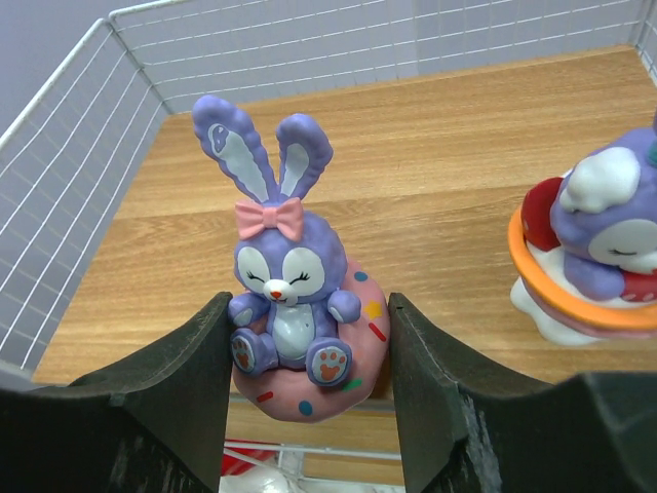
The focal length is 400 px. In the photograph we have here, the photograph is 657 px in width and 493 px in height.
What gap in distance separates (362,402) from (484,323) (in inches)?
2.08

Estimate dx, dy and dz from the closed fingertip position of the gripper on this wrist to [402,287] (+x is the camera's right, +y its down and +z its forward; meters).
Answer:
(0.035, -0.004, 0.016)

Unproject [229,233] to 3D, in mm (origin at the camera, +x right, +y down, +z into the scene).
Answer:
(-52, -8, 206)

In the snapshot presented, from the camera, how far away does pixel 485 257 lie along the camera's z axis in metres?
0.163

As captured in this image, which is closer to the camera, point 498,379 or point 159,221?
point 498,379

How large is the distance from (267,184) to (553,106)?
164 mm

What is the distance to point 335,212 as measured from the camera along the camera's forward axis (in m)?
0.196

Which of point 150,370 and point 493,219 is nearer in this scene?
point 150,370

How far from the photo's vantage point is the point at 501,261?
6.30 inches

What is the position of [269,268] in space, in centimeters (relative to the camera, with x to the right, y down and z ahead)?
(-1.8, 0.6, 12.0)

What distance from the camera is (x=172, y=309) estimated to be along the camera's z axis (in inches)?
7.35

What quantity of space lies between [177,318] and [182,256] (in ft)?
0.117

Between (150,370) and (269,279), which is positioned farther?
(269,279)

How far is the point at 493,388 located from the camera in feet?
0.211

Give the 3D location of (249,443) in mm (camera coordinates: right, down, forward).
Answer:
(-66, 156, 323)

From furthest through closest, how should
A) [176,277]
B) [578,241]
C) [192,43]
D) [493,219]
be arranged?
[192,43] → [176,277] → [493,219] → [578,241]

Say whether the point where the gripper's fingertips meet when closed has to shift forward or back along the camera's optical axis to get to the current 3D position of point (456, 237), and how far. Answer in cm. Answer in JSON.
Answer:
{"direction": "forward", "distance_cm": 2.2}

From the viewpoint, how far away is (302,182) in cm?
11.6

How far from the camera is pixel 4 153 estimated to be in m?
0.180

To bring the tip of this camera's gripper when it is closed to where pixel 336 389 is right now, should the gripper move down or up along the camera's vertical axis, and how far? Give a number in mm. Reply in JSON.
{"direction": "down", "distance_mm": 24}

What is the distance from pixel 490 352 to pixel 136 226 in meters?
0.193

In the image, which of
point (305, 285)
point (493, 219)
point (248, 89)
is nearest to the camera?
point (305, 285)

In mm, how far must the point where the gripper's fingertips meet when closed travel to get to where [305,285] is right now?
30

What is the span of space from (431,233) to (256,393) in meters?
0.098

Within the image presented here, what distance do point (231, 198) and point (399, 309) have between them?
0.432 feet

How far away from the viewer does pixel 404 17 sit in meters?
0.219

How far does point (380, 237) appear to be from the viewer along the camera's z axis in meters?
0.181
